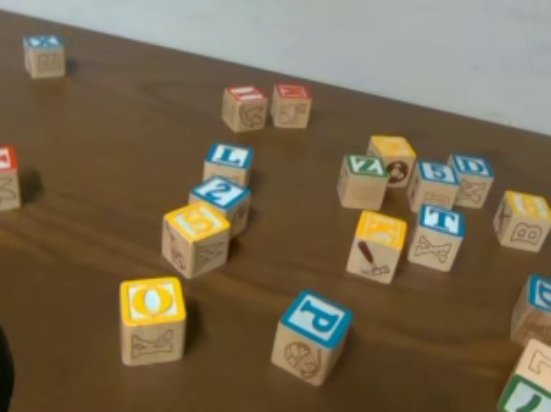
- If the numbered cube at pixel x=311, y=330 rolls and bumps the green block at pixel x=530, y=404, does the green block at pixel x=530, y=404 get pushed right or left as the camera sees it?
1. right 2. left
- 1. right
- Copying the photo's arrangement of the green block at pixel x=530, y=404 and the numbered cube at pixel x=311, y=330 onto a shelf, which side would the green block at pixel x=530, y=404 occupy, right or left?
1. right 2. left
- 1. right
